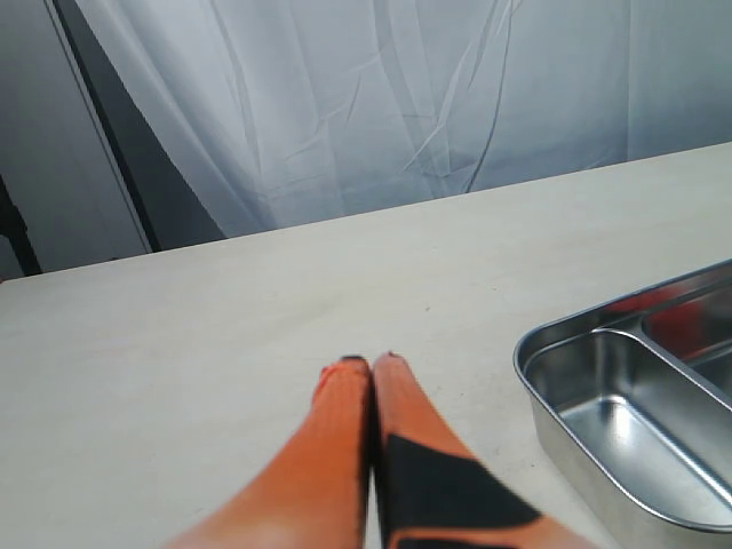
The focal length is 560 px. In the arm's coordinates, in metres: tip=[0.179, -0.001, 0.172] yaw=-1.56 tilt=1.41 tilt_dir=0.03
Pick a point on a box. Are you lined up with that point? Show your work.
Box: at (641, 424)
Going straight down, the gripper lands: below the image
Gap right in the image ≈ 0.143 m
Gap up in the image ≈ 0.157 m
Image right, in the arm's axes = (cos(yaw), sin(yaw)) = (cos(-1.56), sin(-1.56)) = (0.011, -1.000)
Image up, in the arm's axes = (-sin(yaw), cos(yaw)) = (1.000, 0.011)
Move = gap right × image right + gap up × image up = 0.143 × (0.011, -1.000) + 0.157 × (1.000, 0.011) = (0.159, -0.141) m
New position = tip + move = (0.179, -0.001) + (0.159, -0.141) = (0.338, -0.142) m
Distance to move = √(0.159² + (-0.141)²) = 0.213 m
Lined up (within 0.02 m)? 0.213 ≥ 0.02, so no
